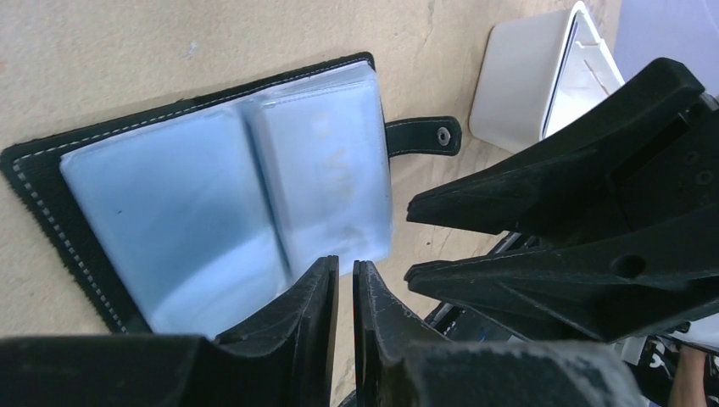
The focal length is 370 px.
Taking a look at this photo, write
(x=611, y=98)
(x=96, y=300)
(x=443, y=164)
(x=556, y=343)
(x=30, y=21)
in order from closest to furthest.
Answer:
(x=556, y=343) → (x=30, y=21) → (x=96, y=300) → (x=611, y=98) → (x=443, y=164)

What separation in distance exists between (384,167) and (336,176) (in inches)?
1.08

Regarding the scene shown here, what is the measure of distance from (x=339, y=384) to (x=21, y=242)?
20.0 cm

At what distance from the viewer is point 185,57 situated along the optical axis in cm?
13.5

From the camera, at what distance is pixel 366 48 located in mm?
195

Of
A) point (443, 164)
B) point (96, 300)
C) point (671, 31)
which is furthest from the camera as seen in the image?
point (671, 31)

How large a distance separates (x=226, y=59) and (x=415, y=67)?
4.83 inches

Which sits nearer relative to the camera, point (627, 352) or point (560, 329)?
point (560, 329)

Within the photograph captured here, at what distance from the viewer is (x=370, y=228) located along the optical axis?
19.2cm

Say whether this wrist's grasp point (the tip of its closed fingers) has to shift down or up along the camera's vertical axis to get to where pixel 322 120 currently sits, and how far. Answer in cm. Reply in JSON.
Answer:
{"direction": "up", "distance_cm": 6.1}

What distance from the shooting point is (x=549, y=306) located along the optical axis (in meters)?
0.146

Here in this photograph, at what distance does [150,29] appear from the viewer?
125 mm

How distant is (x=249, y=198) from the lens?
15.6 centimetres

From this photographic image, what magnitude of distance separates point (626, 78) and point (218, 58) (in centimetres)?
63.8

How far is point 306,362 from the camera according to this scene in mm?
77

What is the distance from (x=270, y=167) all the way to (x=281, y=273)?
56 millimetres

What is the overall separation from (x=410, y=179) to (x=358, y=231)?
7.9 cm

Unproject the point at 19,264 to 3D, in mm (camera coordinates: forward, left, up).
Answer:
(115, 110, -19)

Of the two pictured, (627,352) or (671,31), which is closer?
(671,31)

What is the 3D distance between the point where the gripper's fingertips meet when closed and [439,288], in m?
0.042

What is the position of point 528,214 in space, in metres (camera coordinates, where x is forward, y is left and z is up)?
(0.185, -0.083, -0.005)

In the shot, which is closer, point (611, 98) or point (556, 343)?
point (556, 343)

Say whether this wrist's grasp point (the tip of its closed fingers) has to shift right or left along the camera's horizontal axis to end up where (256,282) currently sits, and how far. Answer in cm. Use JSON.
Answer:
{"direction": "left", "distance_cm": 4.3}

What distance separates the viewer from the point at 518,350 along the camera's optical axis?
3.2 cm

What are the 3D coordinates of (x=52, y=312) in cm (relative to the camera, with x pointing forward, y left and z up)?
(12.5, 10.7, -3.7)

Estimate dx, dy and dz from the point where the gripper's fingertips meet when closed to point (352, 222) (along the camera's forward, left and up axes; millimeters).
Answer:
(37, -1, 16)

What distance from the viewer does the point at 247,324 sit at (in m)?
0.081
